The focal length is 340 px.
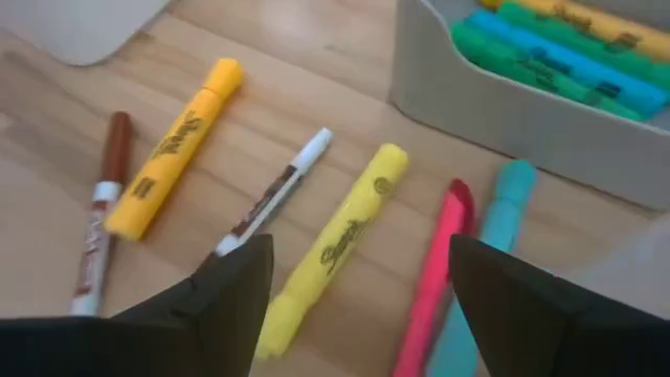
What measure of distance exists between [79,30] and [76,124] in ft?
0.249

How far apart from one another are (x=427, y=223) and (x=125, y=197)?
0.158 m

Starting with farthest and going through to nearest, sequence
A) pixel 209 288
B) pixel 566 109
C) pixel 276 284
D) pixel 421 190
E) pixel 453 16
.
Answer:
pixel 453 16 → pixel 421 190 → pixel 276 284 → pixel 566 109 → pixel 209 288

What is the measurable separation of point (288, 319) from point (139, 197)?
98mm

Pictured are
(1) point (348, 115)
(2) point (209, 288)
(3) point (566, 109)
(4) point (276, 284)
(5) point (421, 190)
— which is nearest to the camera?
(2) point (209, 288)

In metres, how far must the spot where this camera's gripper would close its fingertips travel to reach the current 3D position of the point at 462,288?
0.030

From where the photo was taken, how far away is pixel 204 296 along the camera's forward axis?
0.212 feet

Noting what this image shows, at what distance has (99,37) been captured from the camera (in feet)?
0.761

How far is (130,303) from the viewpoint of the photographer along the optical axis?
169 millimetres

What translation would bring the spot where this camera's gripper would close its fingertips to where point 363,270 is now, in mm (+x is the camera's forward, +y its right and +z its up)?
(66, 5, -22)

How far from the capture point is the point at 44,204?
7.48 inches

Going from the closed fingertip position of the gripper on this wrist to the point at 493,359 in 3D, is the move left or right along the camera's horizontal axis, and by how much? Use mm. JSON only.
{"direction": "right", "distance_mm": 29}

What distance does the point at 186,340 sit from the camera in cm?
5.4

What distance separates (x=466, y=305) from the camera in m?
0.096

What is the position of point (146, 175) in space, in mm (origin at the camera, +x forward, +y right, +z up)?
(177, -98, 8)

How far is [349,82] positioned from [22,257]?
0.209 m

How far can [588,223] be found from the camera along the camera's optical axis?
7.22 inches

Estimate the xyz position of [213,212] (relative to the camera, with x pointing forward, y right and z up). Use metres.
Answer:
(0.188, -0.066, -0.011)

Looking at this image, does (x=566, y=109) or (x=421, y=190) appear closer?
(x=566, y=109)

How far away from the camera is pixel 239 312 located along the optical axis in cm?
7.6

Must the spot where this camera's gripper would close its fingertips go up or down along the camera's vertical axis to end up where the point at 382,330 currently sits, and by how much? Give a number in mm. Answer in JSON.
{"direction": "down", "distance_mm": 48}

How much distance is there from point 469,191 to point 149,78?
214mm

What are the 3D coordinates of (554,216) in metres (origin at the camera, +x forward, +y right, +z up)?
(0.185, 0.121, -0.013)

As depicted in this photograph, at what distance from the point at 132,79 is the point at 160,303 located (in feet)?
0.702

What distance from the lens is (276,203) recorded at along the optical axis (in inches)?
7.31

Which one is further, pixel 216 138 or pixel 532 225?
pixel 216 138

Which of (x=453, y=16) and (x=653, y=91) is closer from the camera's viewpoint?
(x=653, y=91)
